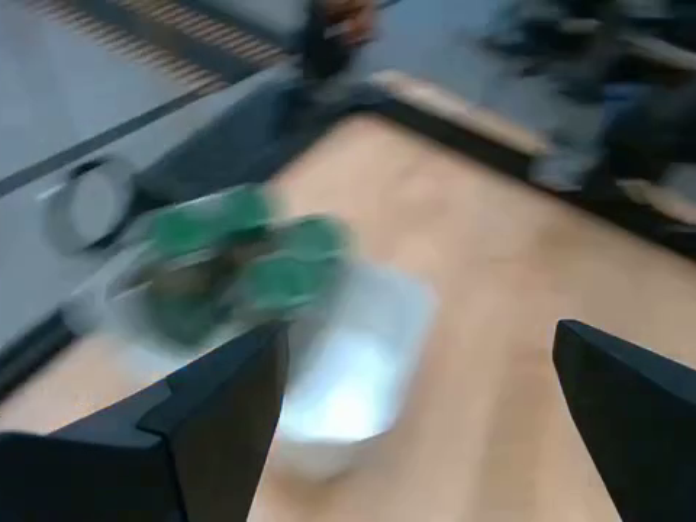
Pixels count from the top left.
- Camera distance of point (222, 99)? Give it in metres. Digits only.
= 2.30
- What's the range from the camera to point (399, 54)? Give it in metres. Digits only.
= 3.00
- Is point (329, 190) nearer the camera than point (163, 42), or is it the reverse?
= point (329, 190)
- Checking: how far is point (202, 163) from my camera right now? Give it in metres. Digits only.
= 0.56
